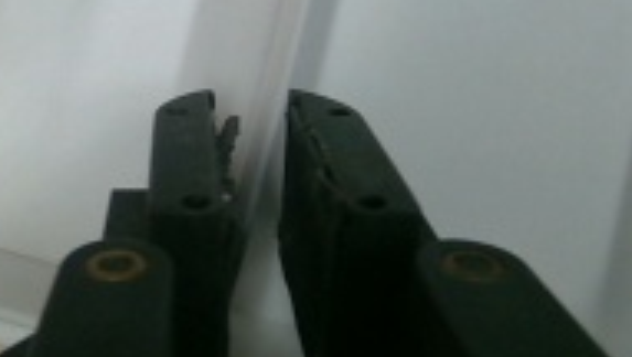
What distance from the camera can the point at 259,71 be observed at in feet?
0.333

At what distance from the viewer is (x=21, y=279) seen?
0.088 m

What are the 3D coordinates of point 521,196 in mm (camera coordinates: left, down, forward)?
(-29, 2, 112)

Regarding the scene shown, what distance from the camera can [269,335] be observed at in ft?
0.334

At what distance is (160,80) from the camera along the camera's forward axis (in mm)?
101

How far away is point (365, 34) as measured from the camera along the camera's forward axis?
0.106 meters

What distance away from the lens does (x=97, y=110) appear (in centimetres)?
9.9

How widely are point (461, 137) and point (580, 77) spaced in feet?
0.065

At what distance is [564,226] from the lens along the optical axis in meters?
0.114

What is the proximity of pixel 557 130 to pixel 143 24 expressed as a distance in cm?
6.2

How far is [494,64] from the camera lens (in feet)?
0.363

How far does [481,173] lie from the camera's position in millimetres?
111

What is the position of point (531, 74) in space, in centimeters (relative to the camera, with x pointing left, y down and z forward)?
(-3.1, -1.6, 11.2)

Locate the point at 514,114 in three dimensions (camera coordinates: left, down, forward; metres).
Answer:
(-0.028, -0.010, 0.112)
